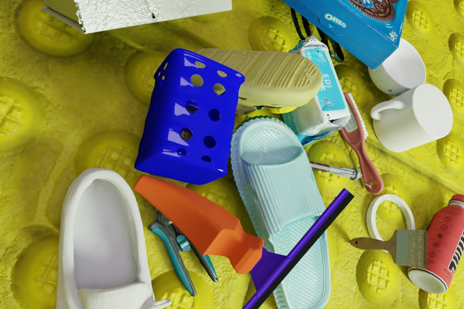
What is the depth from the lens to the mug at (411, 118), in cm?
65.1
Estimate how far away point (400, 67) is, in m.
0.67
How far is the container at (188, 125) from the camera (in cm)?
42.1
